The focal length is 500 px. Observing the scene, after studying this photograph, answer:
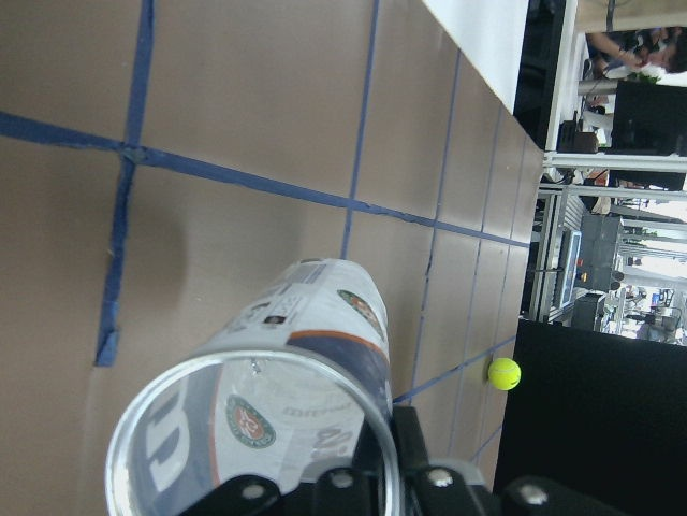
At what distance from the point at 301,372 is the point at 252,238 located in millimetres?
164

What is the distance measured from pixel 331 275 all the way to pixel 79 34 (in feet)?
0.56

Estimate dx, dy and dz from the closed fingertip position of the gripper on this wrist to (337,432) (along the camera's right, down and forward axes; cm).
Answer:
(-1.6, 1.5, 4.6)

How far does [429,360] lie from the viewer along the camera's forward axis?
0.75 m

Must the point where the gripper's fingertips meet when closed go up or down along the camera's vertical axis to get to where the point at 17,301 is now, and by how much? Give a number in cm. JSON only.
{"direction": "up", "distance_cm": 3.7}

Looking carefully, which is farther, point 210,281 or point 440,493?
point 210,281

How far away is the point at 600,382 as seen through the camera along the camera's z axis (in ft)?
4.55

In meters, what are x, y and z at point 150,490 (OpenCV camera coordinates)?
(-0.065, 0.077, 0.164)

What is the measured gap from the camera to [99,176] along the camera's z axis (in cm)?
26.1

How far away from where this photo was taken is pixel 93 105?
0.25 metres

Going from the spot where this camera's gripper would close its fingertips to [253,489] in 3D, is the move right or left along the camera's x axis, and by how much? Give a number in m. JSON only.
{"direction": "left", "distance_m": 0.032}

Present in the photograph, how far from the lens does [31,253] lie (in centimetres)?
23.7

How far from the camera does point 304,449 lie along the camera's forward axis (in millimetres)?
203

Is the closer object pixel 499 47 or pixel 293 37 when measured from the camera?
pixel 293 37

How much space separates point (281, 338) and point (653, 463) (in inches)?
60.86

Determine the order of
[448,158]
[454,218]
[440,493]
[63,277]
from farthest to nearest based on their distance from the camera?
[454,218] > [448,158] > [63,277] > [440,493]

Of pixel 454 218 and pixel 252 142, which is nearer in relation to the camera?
pixel 252 142

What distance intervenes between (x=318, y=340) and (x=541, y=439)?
1.49 m

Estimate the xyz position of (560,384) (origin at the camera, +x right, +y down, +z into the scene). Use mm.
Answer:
(610, 365, 1424)

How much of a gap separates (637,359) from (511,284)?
1.667ft

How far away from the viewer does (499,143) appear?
909 mm

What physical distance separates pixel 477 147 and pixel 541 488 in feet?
2.45

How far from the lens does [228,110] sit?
0.33 m

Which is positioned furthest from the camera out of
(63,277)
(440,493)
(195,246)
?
(195,246)

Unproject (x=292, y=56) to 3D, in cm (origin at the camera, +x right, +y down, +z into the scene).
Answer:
(-4.3, -15.3, 38.0)

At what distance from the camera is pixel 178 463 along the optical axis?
177 millimetres

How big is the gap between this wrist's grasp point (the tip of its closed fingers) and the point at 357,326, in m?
0.04
